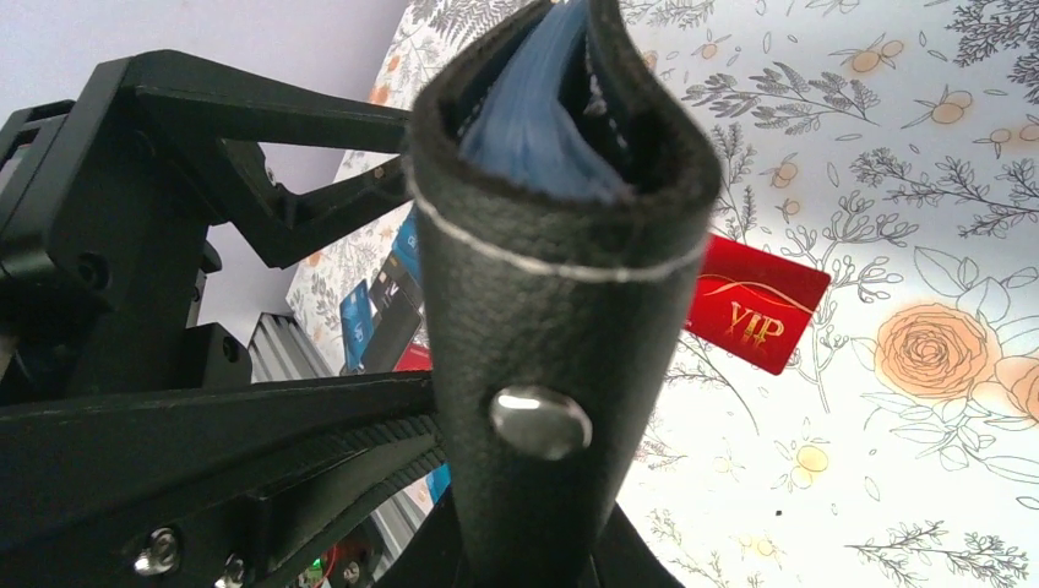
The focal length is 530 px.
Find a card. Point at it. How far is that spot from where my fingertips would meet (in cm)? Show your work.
Where the fingertips would meet: pixel (532, 485), depth ≈ 9.5 cm
Card: pixel (759, 290), depth ≈ 26.6 cm
Ahead = object depth − fingertip depth = 26.6 − 9.5 = 17.1 cm
Right of the fingertips ≈ 11.8 cm
Down from the fingertips ≈ -3.8 cm
Total distance = √(ahead² + right² + down²) = √(17.1² + 11.8² + (-3.8)²) = 21.1 cm
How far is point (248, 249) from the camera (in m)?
0.651
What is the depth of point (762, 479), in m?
0.246
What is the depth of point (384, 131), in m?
0.138
